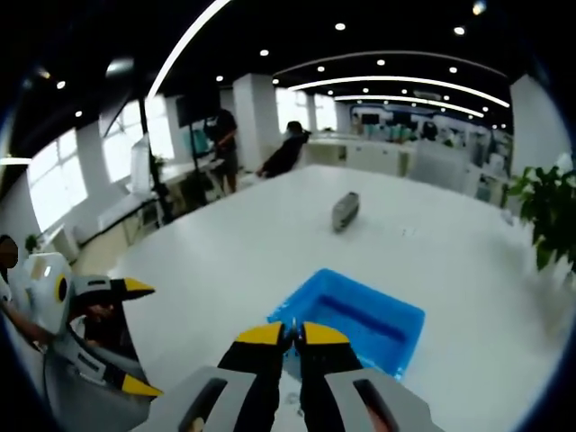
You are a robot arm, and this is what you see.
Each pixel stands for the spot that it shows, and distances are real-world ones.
<question>distance the spot at pixel column 265, row 267 and the spot at pixel column 220, row 171</question>
<answer>1988 mm</answer>
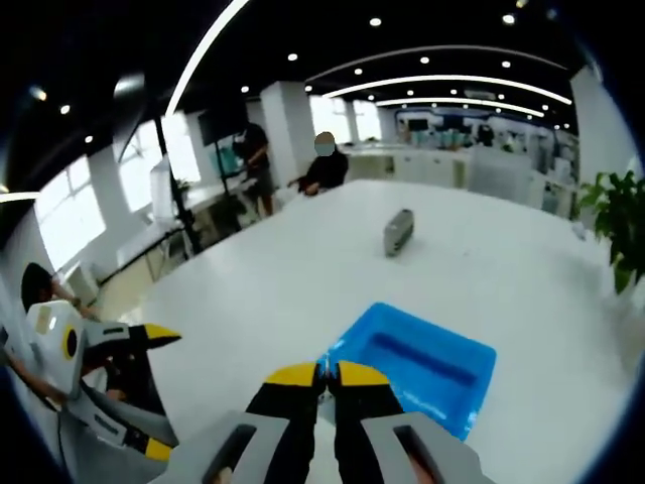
<question>distance the spot at pixel column 207, row 199 and the spot at pixel column 422, row 142</question>
<answer>3926 mm</answer>
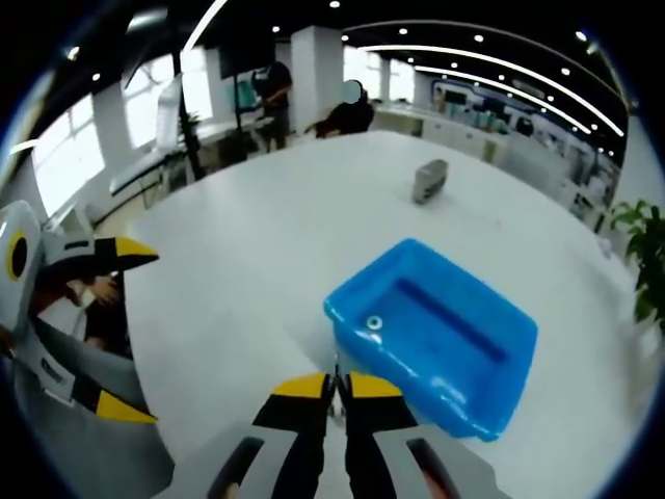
<question>distance the spot at pixel column 250, row 108 and the spot at pixel column 516, row 262</question>
<answer>1731 mm</answer>
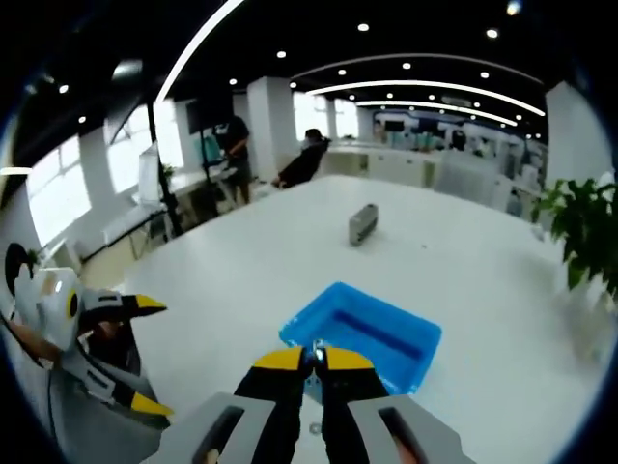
<question>distance the spot at pixel column 405, row 340 and the spot at pixel column 462, row 138</question>
<answer>4432 mm</answer>
